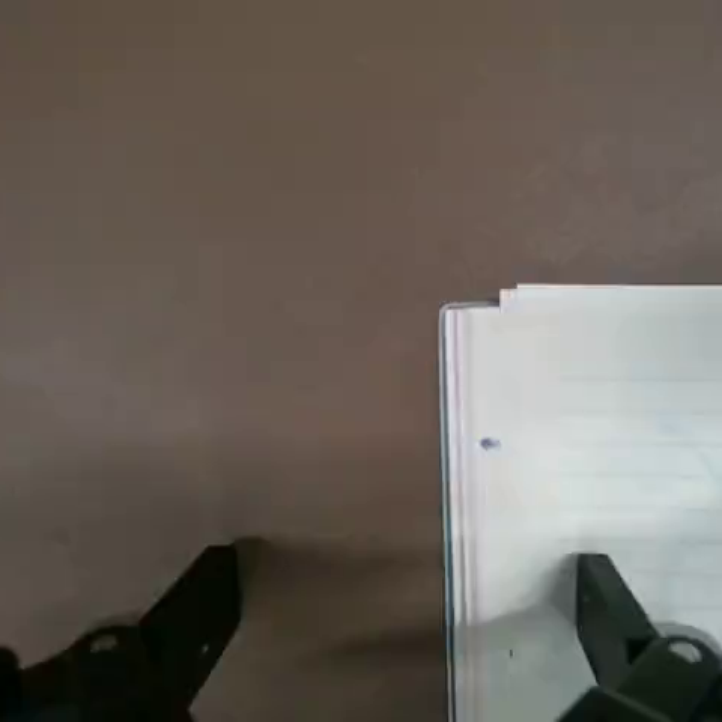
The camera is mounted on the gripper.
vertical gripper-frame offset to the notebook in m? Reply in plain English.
The notebook is 0.036 meters up.
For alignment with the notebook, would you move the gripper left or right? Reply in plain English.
Right for the notebook.
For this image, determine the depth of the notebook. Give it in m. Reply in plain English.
Depth: 0.142 meters.
